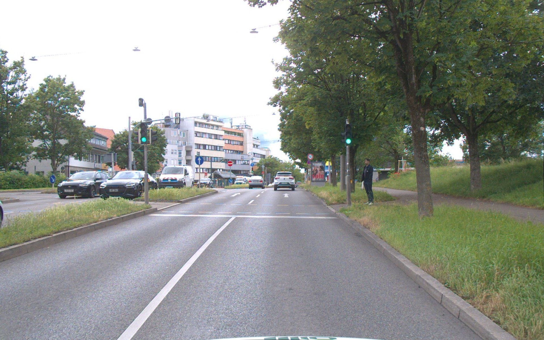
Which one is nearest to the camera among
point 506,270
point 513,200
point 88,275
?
point 506,270

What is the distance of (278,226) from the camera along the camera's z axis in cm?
1224

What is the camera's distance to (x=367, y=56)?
1293 cm

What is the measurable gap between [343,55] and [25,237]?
8.47 metres

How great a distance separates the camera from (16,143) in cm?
4903

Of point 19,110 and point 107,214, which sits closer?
point 107,214

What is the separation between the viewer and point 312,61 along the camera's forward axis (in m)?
13.4

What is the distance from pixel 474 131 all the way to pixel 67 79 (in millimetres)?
51069

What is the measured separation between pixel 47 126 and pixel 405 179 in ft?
154

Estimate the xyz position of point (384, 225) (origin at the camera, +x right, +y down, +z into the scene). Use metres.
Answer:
(2.43, 1.24, 10.26)

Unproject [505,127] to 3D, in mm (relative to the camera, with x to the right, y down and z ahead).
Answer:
(10571, -1754, 21101)

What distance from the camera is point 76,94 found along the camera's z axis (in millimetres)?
56673

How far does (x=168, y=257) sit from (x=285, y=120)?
2911cm

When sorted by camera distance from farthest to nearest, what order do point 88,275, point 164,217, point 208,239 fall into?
point 164,217
point 208,239
point 88,275

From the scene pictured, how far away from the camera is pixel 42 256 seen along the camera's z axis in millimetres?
8003

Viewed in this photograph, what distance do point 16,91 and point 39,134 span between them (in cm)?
890

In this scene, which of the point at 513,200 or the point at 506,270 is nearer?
the point at 506,270

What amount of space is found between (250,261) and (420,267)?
272 centimetres

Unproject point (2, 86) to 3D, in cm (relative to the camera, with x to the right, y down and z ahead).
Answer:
(-2818, -786, 4697)

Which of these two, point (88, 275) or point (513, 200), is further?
point (513, 200)

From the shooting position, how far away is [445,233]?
8.36m

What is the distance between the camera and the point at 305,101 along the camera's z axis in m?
21.7

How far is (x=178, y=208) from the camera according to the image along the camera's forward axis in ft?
58.8
